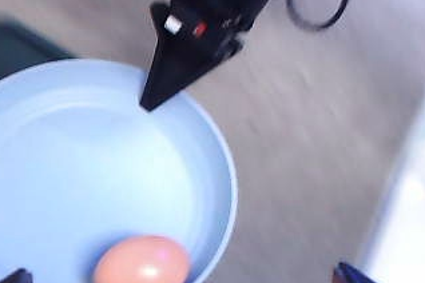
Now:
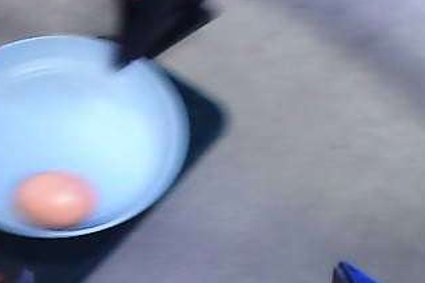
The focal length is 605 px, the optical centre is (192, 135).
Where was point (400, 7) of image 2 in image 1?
out of view
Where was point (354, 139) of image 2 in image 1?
[266, 116]
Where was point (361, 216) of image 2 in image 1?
[275, 195]
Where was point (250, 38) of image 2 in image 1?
hidden
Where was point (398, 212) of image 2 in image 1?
[311, 188]
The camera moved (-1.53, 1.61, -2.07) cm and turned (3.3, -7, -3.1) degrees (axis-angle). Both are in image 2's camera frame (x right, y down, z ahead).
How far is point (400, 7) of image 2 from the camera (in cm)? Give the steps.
Same point in image 1: out of view, so can't triangulate
Estimated depth ≈ 68.6 cm
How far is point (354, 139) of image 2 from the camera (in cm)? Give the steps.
Same point in image 1: (266, 116)
Lens distortion: small
With the camera's turn undone = (266, 116) rotated by (-3.3, 7, 3.1) degrees = (343, 157)
Parallax in y = 157 - 139 = 18 px
Pixels from centre = 157 - 135 = 22 px
Depth = (focal length · move down - pixels from centre · move ahead) / parallax = (605 · 1.61 - 22 · (-2.07)) / 18 = (974.05 - (-45.54)) / 18 = 1019.59 / 18 = 56.6 cm
